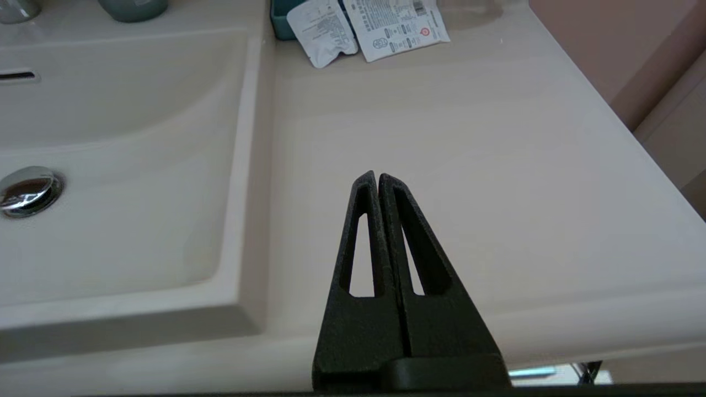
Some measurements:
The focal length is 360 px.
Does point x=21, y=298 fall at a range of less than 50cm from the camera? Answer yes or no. Yes.
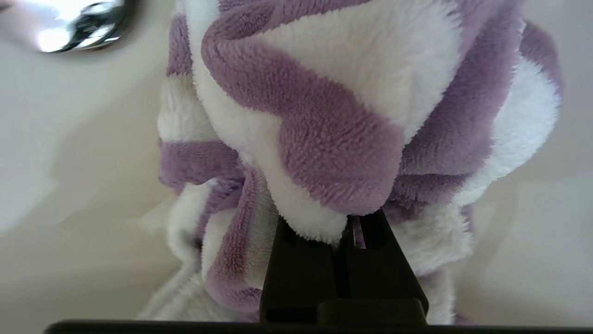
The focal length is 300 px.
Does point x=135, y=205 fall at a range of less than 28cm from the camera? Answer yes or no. Yes.
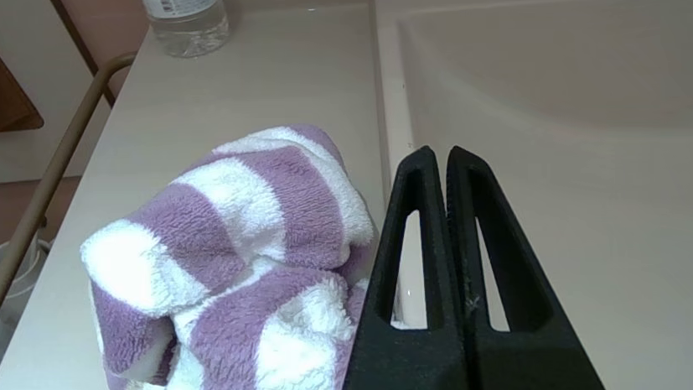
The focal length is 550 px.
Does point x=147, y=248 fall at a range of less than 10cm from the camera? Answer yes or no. No.
